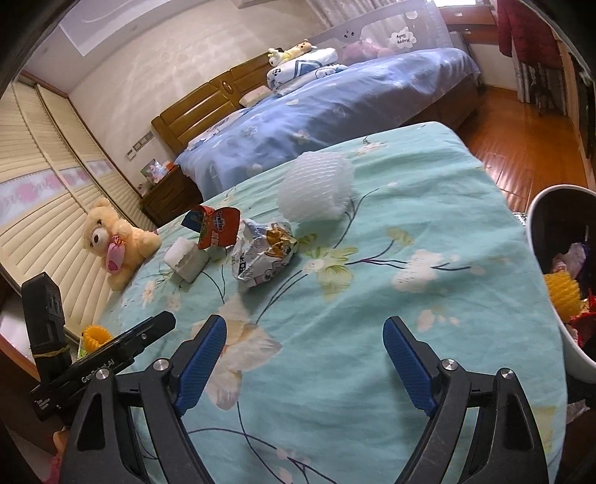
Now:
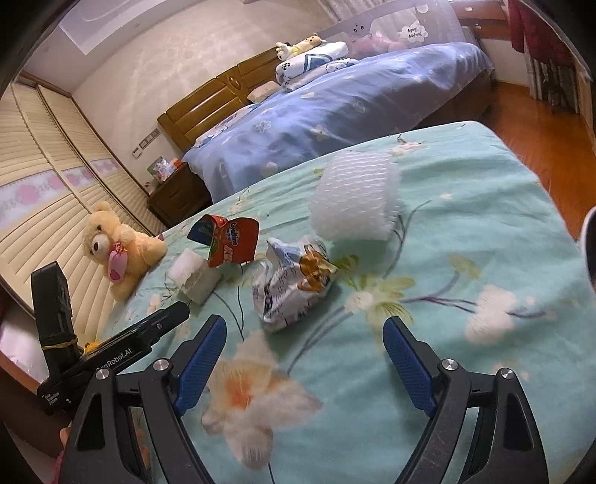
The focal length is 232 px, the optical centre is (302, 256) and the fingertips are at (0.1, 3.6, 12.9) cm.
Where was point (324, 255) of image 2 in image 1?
[288, 232]
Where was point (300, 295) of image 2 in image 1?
[266, 260]
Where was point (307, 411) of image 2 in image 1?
[269, 352]
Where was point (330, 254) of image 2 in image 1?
[295, 233]
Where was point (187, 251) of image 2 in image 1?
[180, 238]
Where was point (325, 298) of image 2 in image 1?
[287, 264]
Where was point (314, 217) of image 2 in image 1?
[280, 203]
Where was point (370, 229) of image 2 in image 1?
[322, 209]
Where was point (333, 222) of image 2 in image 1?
[294, 206]
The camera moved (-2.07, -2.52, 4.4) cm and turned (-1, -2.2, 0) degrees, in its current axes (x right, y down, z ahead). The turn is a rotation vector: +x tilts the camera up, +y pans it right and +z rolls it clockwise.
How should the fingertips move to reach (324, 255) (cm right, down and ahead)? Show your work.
In image 1: (288, 232)
Lens distortion: small
Without the rotation = (288, 232) rotated by (1, 2.2, 0) degrees = (297, 228)
Shift in x = 297 - 324 = -27 px
Pixels from centre = 297 - 302 = -5 px
Depth = (focal length * move right - pixels from centre * move ahead) / shift = (232 * (-2.07) - (-5) * 4.4) / (-27) = (-480.24 - (-22)) / (-27) = -458.24 / (-27) = 17.0 cm
Right of the camera = (x - centre x) * depth / focal length = (324 - 302) * 17.0 / 232 = 1.6 cm
Down from the camera = (y - centre y) * depth / focal length = (255 - 256) * 17.0 / 232 = -0.1 cm
Offset = (right, down, depth) - fingertips = (1.6, -0.1, 17.0) - (0.1, 3.6, 12.9) = (1.5, -3.7, 4.1) cm
Between the fingers? no
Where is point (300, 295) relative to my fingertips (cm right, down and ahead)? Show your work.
In image 1: (266, 260)
Lens distortion: small
Without the rotation = (266, 260) rotated by (1, 2.2, 0) degrees = (275, 256)
Shift in y = 256 - 295 = -39 px
Pixels from centre = 256 - 256 = 0 px
Depth = (focal length * move down - pixels from centre * move ahead) / shift = (232 * (-2.52) - 0 * 4.4) / (-39) = (-584.64 - 0) / (-39) = -584.64 / (-39) = 15.0 cm
Right of the camera = (x - centre x) * depth / focal length = (300 - 302) * 15.0 / 232 = -0.1 cm
Down from the camera = (y - centre y) * depth / focal length = (295 - 256) * 15.0 / 232 = 2.5 cm
Offset = (right, down, depth) - fingertips = (-0.1, 2.5, 15.0) - (0.1, 3.6, 12.9) = (-0.2, -1.1, 2.1) cm
Between the fingers? no
